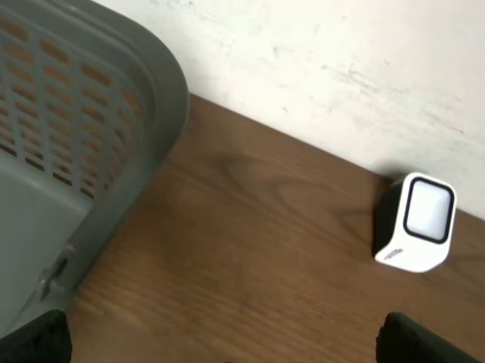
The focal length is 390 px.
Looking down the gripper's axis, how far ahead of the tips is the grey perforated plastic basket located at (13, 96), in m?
~0.312 m
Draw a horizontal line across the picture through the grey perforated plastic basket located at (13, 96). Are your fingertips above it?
no
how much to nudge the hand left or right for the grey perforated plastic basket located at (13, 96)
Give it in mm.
206 mm to the left
